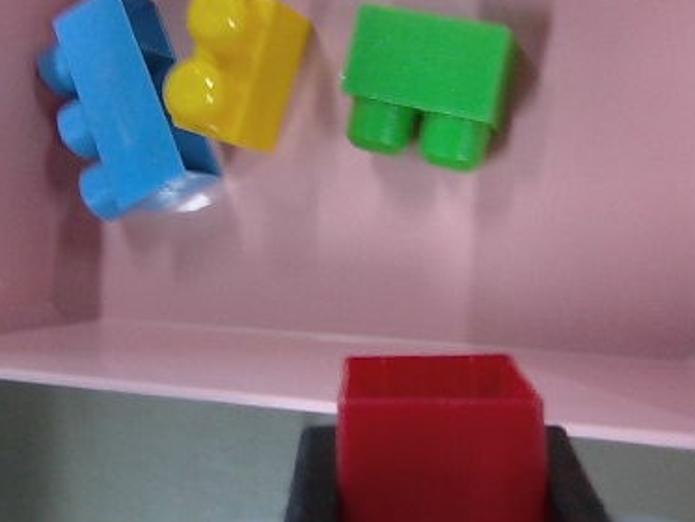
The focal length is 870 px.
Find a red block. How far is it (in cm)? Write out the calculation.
Pixel: (442, 446)
Edge pixels: (338, 484), (546, 484)
Size in the image = 546 − 338 = 208 px
Actual size ≈ 3.3 cm
Depth = focal length × actual size / size in the image = 870 × 3.3 / 208 = 13.8 cm
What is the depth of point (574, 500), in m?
0.13
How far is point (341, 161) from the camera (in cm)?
39.0
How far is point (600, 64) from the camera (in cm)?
35.9
